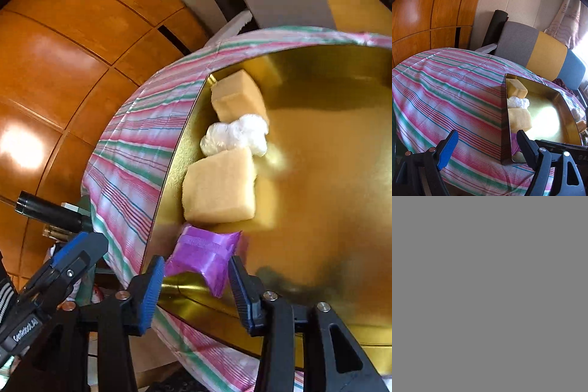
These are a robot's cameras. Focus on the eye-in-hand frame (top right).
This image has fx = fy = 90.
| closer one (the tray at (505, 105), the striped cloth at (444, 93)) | the tray |
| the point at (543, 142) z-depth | 11.9 cm |
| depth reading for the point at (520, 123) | 19.6 cm |
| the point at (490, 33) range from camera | 91.3 cm |
